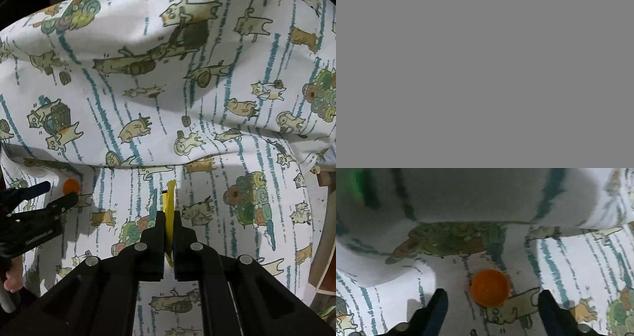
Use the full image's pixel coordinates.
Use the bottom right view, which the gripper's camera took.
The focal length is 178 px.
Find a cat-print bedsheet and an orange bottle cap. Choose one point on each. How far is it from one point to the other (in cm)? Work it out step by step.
Cat-print bedsheet: pixel (578, 273), depth ~ 15.4 cm
Orange bottle cap: pixel (490, 288), depth ~ 13.9 cm
Offset in the image plane ~ 8.5 cm
Depth offset = 15.4 - 13.9 = 1.5 cm
Straight-line distance = sqrt(offset in the image plane**2 + depth offset**2) = sqrt(8.5**2 + 1.5**2) = 8.6 cm
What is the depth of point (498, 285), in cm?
14.0
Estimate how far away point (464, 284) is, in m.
0.15
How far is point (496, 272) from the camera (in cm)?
14.3
